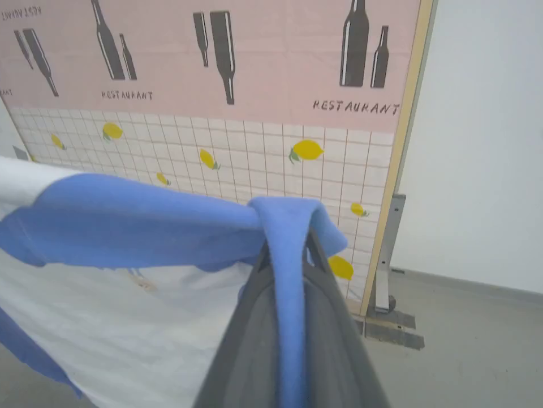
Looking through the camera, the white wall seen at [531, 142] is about 63.6 cm away.
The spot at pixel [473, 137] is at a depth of 67.8 cm.
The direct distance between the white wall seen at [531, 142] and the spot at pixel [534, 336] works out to 60.9 cm.
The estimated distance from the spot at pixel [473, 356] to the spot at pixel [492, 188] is 48.6 cm.
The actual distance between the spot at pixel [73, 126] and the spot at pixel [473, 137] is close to 116.6 cm.
